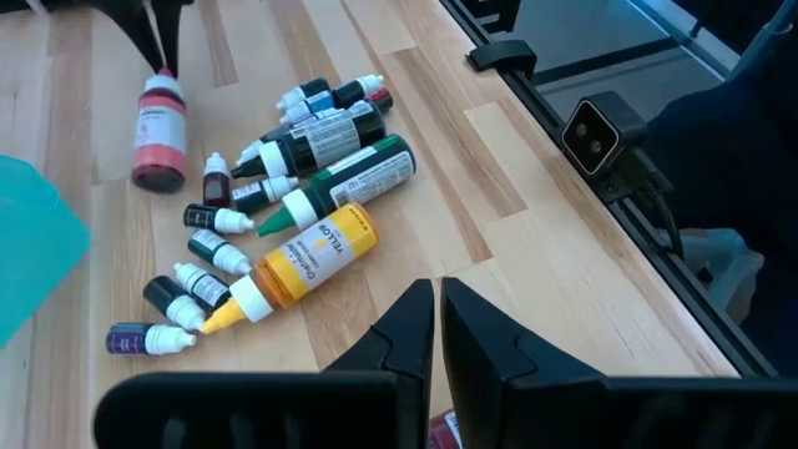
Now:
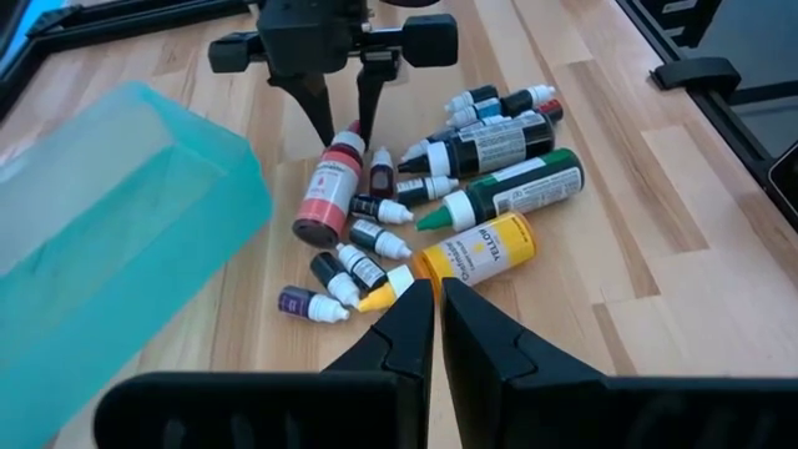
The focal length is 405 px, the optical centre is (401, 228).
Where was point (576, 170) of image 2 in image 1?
[406, 153]
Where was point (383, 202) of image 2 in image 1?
[219, 212]
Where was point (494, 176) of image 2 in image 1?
[329, 169]
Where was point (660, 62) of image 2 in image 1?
[473, 46]
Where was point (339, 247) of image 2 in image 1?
[177, 267]
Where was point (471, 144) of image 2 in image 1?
[303, 140]
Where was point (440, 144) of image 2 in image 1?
[273, 143]
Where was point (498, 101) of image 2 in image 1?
[329, 94]
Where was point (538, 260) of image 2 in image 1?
[383, 245]
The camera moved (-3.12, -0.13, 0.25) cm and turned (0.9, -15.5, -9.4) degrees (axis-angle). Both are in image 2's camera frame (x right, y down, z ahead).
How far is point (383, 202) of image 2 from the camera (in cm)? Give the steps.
Same point in image 1: (219, 212)
Lens distortion: small
Without the rotation = (219, 212) rotated by (-0.9, 15.5, 9.4) degrees = (343, 201)
Shift in x = 343 − 383 = -40 px
Pixels from centre = 343 − 401 = -58 px
Depth = (focal length × move right − pixels from centre × move ahead) ÷ shift = (405 × (-3.12) − (-58) × 0.25) ÷ (-40) = (-1263.6 − (-14.5)) ÷ (-40) = -1249.1 ÷ (-40) = 31.2 cm
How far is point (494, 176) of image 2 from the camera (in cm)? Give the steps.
Same point in image 1: (329, 169)
Lens distortion: small
Without the rotation = (329, 169) rotated by (-0.9, 15.5, 9.4) degrees = (449, 174)
Shift in x = 449 − 494 = -45 px
Pixels from centre = 449 − 401 = 48 px
Depth = (focal length × move right − pixels from centre × move ahead) ÷ shift = (405 × (-3.12) − 48 × 0.25) ÷ (-45) = (-1263.6 − 12) ÷ (-45) = -1275.6 ÷ (-45) = 28.3 cm
